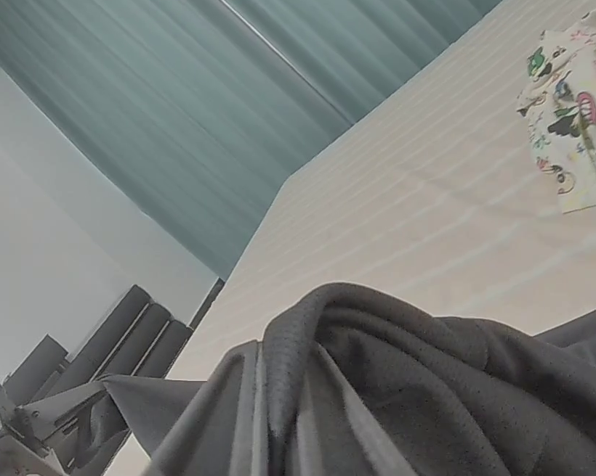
### how far away is the spot at pixel (301,194) from the camera in this shot
Its depth is about 1.34 metres.

### distance camera the spot at pixel (557,225)
Approximately 0.38 metres.

### Work out how far the spot at pixel (81,133) is from the camera's viewpoint.
It's about 2.40 metres away.

### From the camera's point of view, how much farther is the spot at pixel (171,59) than the spot at pixel (258,300)?
Just about 0.90 metres.

### depth of the spot at pixel (291,199)
That's 1.40 metres.

